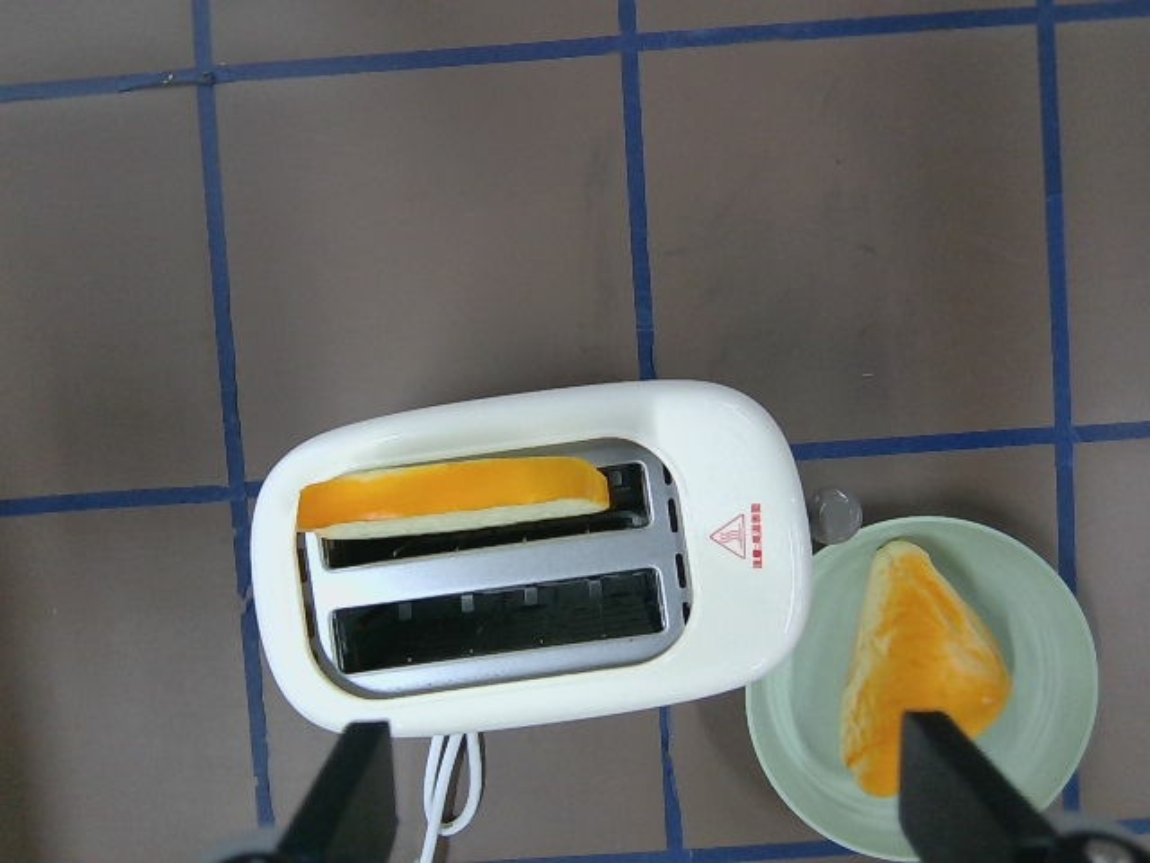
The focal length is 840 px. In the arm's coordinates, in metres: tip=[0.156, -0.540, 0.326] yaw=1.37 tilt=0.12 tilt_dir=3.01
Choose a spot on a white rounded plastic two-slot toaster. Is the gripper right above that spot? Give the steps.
White rounded plastic two-slot toaster: at (665, 597)
Spot straight below the gripper: (614, 579)
Error right in the picture: about 0.020 m
Error up in the picture: about -0.007 m
Picture right, in the arm's axes = (cos(yaw), sin(yaw)) = (cos(1.37), sin(1.37)) = (0.199, 0.980)
Picture up, in the arm's axes = (-sin(yaw), cos(yaw)) = (-0.980, 0.199)
Move = error right * picture right + error up * picture up = 0.020 * (0.199, 0.980) + (-0.007) * (-0.980, 0.199) = (0.011, 0.018) m
New position = tip + move = (0.156, -0.540) + (0.011, 0.018) = (0.167, -0.522) m
Length of the move = sqrt(0.011^2 + 0.018^2) = 0.021 m
Lined up (within 0.02 m)? 0.021 >= 0.02, so no
